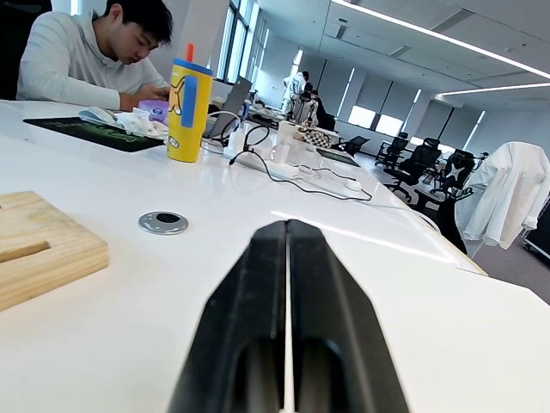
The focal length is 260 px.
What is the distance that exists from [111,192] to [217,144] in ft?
1.880

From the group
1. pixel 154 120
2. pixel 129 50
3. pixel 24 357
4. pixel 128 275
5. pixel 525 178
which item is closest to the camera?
pixel 24 357

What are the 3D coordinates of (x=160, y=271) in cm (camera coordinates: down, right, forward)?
(5.3, -11.9, 25.9)

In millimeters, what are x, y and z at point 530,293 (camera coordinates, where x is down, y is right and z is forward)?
(138, 459, 473)

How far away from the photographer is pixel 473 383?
0.785 feet

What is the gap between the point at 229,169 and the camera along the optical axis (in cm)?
66.7

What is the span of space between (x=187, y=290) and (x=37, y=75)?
98.1 cm

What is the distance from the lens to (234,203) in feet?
1.554

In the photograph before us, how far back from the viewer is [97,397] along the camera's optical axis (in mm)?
149

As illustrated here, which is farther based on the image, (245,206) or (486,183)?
(486,183)

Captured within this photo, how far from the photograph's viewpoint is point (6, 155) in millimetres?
395

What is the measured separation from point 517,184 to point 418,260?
5.027 ft

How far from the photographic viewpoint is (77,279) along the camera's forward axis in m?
0.221

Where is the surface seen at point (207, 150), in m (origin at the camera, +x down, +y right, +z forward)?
(-0.211, -0.224, 0.804)

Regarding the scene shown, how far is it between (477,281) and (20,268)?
59.8 cm

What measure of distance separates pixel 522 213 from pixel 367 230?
1.629m

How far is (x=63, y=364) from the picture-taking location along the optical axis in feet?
0.524

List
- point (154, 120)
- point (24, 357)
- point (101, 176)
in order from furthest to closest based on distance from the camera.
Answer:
point (154, 120) > point (101, 176) > point (24, 357)

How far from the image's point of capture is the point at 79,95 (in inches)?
33.06

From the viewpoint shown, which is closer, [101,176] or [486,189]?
[101,176]

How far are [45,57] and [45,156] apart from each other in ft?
2.150

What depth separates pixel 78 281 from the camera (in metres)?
0.220

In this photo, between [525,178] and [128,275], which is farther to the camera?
[525,178]
